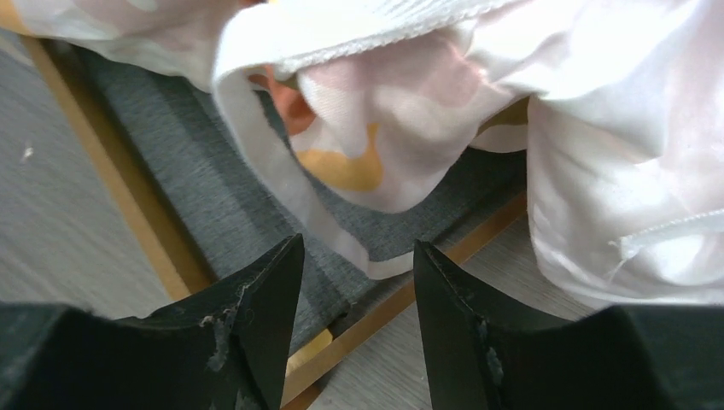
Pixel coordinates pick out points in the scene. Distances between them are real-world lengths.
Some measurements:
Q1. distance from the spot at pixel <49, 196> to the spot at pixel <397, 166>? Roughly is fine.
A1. roughly 0.36 metres

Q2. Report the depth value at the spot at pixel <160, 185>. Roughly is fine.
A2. I'd say 0.22 metres.

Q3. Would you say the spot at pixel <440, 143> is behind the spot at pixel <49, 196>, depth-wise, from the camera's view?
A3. No

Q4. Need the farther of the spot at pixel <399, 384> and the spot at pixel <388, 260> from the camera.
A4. The spot at pixel <399, 384> sits farther back.

